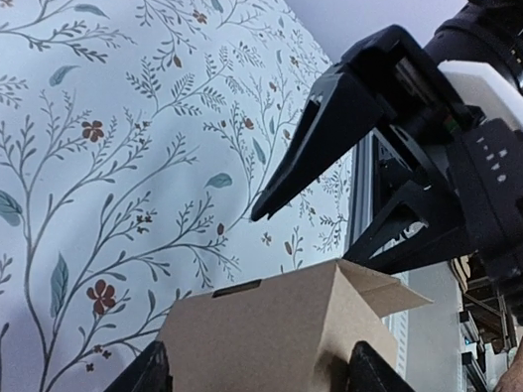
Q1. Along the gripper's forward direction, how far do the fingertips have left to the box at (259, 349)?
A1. 0.8 cm in the pointing direction.

